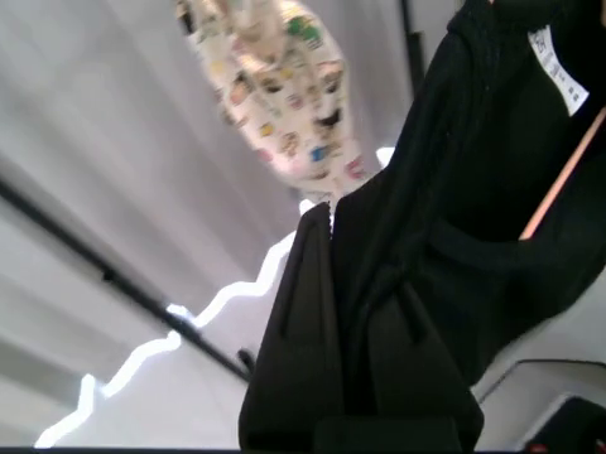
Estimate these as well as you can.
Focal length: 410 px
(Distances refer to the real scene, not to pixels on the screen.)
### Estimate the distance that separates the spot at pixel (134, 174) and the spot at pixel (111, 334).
Around 52.8 cm

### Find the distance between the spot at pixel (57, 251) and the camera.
Around 102.7 cm

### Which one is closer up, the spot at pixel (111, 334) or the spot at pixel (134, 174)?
The spot at pixel (134, 174)

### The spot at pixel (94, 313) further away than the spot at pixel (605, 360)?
Yep

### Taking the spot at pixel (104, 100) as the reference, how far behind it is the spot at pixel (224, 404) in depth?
Around 31.2 cm

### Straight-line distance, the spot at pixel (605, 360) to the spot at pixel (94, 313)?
Around 133.5 cm

